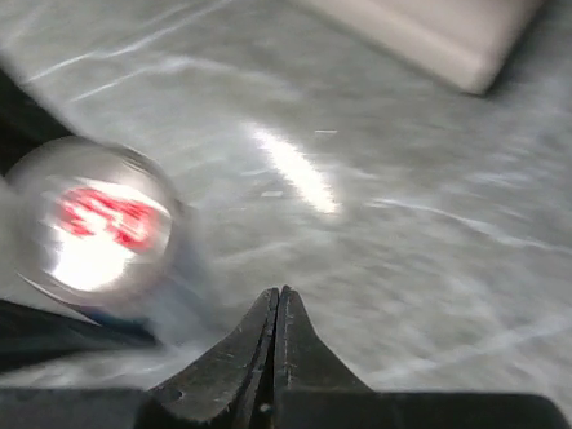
Operator: Camera-wise, the point at <267, 348> or the point at <269, 225>, which is closer?
Robot: the point at <267, 348>
Operator: Camera-wise, the point at <119, 184> or the point at <567, 328>, which is closer?
Robot: the point at <119, 184>
Operator: Camera-wise, the point at <153, 291> or the point at <371, 292>, which is closer?
Robot: the point at <153, 291>
Operator: The point at <371, 292> to the point at <567, 328>, how far?
Robot: 129 millimetres
Operator: Is the point at <146, 0> nearer than 600 millimetres to the camera or not? Reply YES or NO.
Robot: YES
